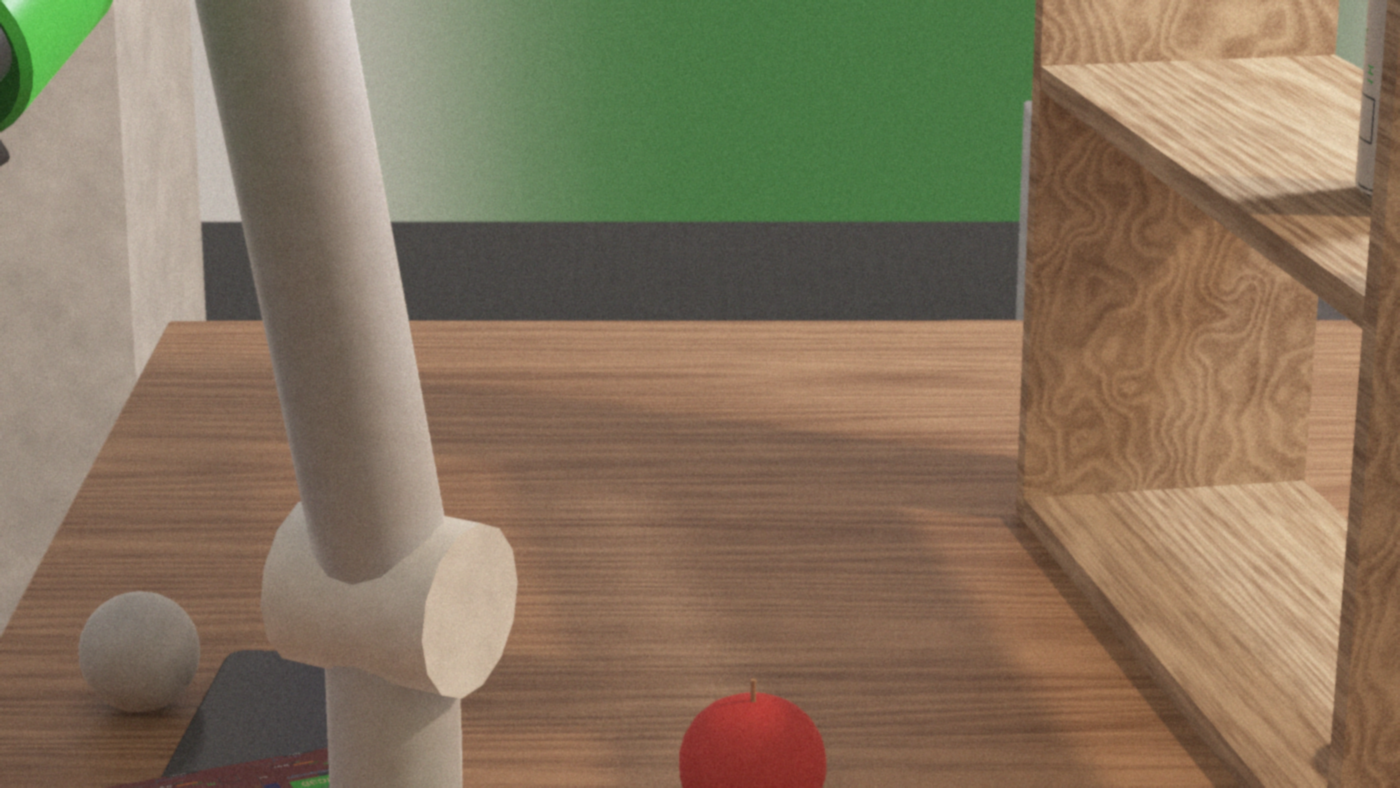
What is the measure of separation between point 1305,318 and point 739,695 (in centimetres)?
51.1

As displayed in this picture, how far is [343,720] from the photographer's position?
3.780 feet

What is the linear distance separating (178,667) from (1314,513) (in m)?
0.631

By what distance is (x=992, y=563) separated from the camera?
160.1cm

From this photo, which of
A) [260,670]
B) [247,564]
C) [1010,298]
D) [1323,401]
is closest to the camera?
[260,670]

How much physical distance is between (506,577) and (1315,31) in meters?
0.657

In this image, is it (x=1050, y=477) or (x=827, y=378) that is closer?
(x=1050, y=477)

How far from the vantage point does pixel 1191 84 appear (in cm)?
153.9

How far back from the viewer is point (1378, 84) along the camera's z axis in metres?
1.287

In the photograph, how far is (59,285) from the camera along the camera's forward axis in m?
2.499

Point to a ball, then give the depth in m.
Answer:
(139, 651), 1.385 m

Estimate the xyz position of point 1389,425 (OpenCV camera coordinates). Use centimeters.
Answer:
(27.2, 1.2, 117.8)

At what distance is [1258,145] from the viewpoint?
1.413 m

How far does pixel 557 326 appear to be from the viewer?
6.589ft

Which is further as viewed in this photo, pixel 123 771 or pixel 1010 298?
pixel 1010 298

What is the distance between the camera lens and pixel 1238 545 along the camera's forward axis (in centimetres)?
159.0

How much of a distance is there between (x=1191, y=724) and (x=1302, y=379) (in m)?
0.327

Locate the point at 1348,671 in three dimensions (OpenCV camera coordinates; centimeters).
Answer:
(26.3, 11.3, 121.1)
